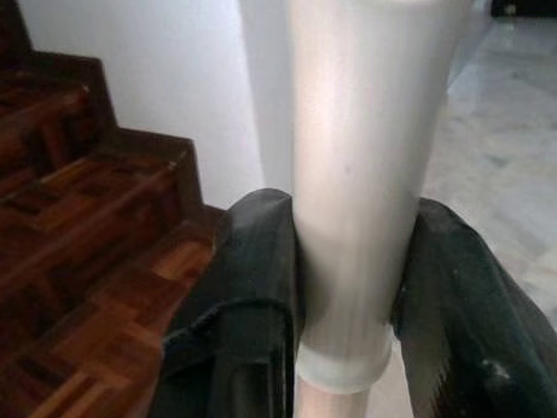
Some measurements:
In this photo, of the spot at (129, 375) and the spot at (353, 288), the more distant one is the spot at (129, 375).
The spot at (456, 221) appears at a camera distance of 79 millimetres.
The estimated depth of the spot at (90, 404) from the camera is 775 millimetres.
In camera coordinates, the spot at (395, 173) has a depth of 69 millimetres.
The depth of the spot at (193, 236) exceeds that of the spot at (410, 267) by 957 millimetres.
